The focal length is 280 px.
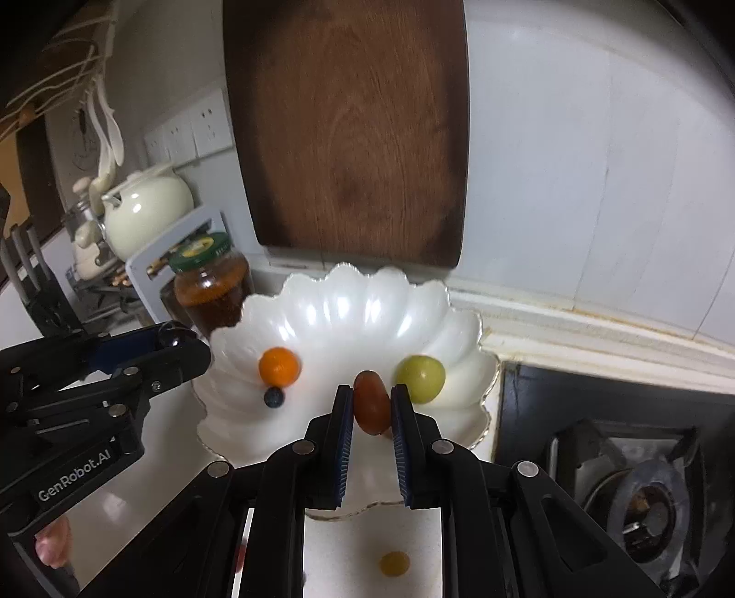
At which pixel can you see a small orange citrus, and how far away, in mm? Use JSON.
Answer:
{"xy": [279, 366], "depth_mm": 278}

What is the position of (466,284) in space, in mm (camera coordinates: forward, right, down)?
(331, 115, -38)

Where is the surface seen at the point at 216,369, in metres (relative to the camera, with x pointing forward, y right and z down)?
(0.257, -0.159, 0.054)

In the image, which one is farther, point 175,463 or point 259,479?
point 175,463

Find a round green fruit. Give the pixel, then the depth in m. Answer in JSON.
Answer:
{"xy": [421, 374], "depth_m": 0.243}

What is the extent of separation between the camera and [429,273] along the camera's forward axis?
339 mm

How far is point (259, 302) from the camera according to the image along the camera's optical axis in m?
0.319

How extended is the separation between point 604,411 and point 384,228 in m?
0.320

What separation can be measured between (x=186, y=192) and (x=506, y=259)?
0.448m

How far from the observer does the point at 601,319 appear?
0.272m

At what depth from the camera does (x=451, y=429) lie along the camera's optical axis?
8.67 inches

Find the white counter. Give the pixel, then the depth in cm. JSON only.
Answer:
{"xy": [414, 534], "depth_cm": 17.8}

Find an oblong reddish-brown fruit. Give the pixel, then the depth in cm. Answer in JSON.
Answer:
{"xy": [371, 403], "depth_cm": 11.6}

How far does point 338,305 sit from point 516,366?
22.4 centimetres

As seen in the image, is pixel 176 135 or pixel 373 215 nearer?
pixel 373 215

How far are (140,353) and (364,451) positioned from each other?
197 mm

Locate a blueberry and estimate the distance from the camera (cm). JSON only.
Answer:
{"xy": [274, 397], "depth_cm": 26.9}

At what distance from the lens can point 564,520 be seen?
0.042 m

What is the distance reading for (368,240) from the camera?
0.986 feet

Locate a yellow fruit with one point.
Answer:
(394, 564)

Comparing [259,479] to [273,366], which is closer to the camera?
[259,479]

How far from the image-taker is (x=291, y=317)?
13.24 inches

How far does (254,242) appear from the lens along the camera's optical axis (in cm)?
41.3
